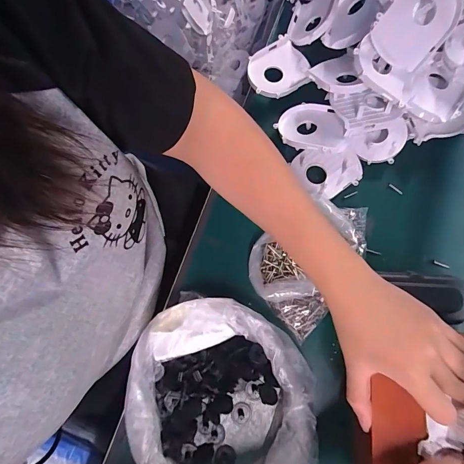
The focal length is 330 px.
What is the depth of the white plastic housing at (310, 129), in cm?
37.7
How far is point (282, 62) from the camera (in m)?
0.401
